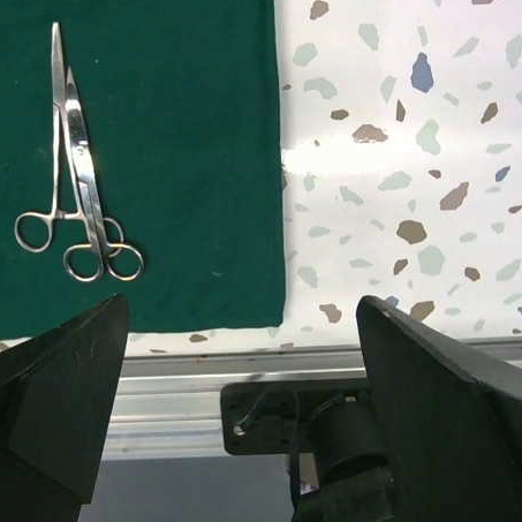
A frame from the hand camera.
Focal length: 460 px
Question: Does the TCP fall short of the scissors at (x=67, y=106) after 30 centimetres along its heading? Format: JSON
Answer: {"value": false}

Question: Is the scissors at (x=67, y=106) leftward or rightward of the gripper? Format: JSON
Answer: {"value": "left"}

